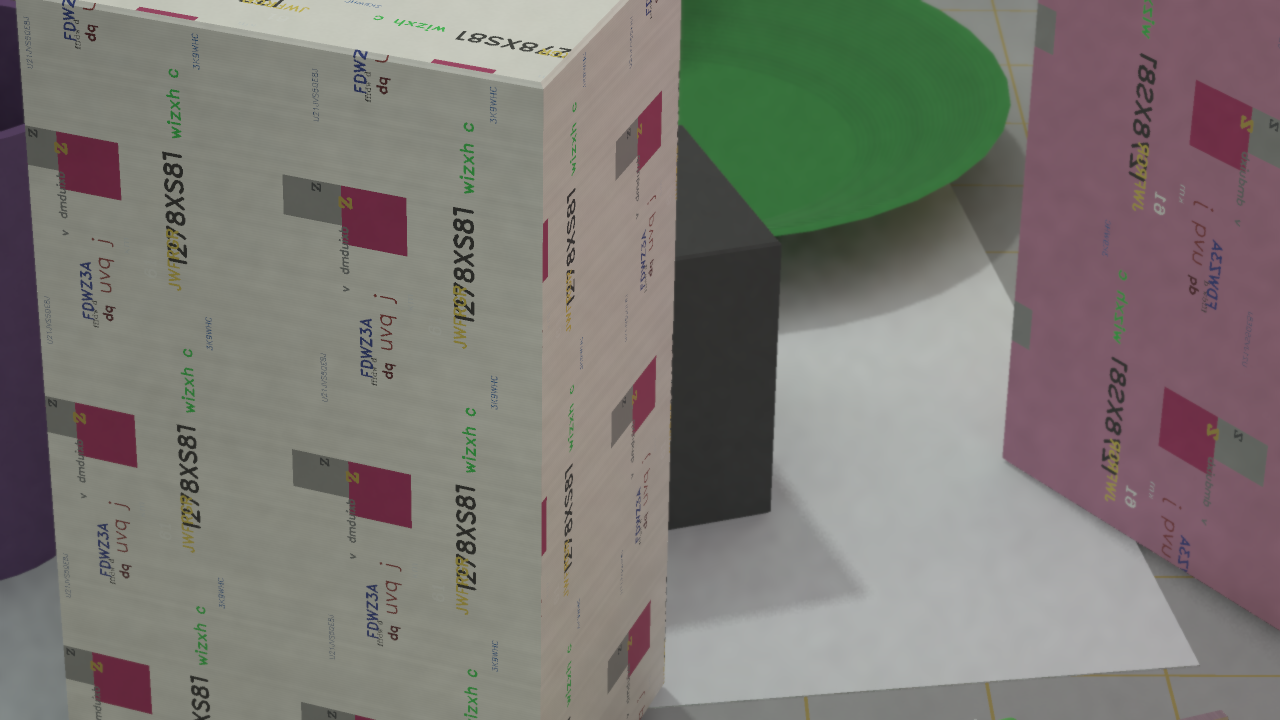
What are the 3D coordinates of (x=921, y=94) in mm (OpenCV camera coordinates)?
(72, -68, 924)

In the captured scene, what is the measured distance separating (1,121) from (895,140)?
256 millimetres

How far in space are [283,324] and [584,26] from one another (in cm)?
7.5

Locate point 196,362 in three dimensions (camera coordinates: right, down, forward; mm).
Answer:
(-78, 0, 632)

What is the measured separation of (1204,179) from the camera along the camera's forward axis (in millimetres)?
710

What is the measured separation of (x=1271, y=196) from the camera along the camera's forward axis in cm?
69.6

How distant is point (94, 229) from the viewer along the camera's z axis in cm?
62.6

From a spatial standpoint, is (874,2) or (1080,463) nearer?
(1080,463)

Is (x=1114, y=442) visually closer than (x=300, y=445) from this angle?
No

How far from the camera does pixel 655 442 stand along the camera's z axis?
2.213 feet

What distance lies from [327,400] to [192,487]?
3.6 cm

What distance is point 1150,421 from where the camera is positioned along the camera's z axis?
0.74 m

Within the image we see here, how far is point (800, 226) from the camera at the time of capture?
841 mm

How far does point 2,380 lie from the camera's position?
0.71 metres

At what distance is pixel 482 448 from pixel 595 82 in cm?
6.6

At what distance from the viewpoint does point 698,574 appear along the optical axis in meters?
0.75

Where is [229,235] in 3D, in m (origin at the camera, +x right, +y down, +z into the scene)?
(-0.070, -0.021, 0.616)

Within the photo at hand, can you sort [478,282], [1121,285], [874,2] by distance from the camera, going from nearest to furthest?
[478,282] → [1121,285] → [874,2]

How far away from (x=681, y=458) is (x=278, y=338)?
0.15 meters

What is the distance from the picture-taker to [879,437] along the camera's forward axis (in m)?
0.80

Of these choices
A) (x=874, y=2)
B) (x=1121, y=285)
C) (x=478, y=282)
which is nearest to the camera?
(x=478, y=282)

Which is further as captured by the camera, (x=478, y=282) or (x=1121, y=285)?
(x=1121, y=285)

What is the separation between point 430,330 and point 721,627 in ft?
0.47
